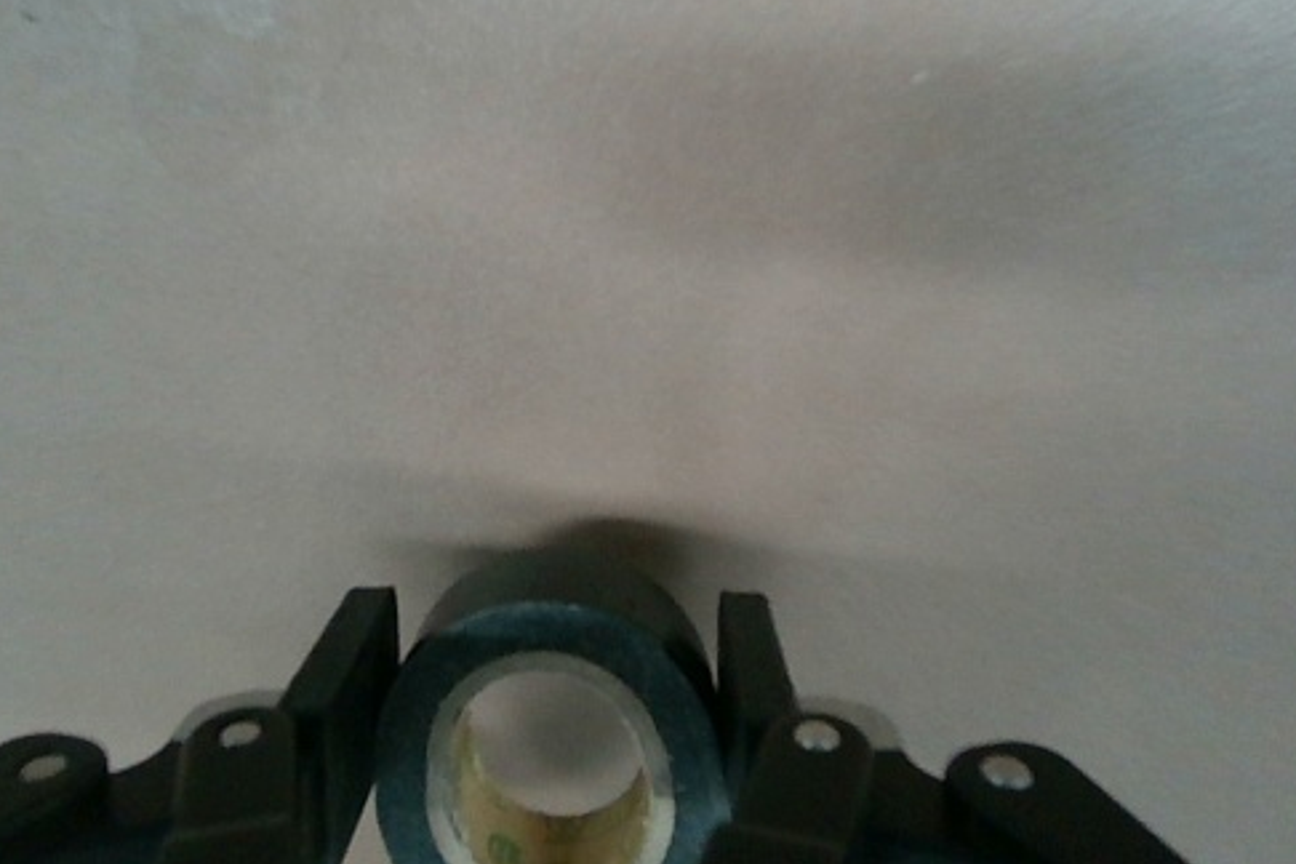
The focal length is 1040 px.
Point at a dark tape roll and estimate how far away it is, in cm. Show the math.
Position in the image: (489, 862)
Endpoints: (380, 738), (713, 738)
Size in the image = 713 − 380 = 333 px
Real size ≈ 4.5 cm
Depth = focal length × real size ÷ size in the image = 1040 × 4.5 ÷ 333 = 14.1 cm
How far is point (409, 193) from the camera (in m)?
0.157
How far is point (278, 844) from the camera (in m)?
0.089
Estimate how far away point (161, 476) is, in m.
0.175
